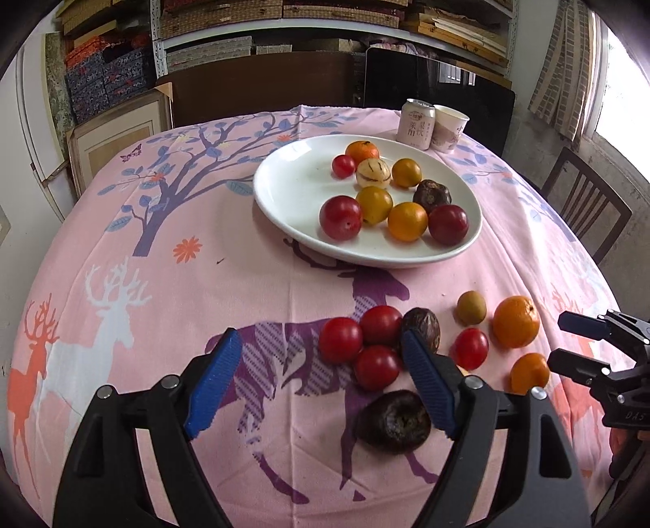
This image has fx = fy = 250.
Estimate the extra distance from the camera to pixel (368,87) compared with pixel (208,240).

Depth difference is 25.7in.

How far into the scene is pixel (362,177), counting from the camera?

The depth is 10.8in.

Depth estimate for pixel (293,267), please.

Estimated at 8.4in.

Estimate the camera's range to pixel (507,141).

Somewhere near 44.8in.

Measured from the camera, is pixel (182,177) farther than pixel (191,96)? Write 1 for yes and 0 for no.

0

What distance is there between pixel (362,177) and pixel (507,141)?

Roughly 63.7in in a straight line.

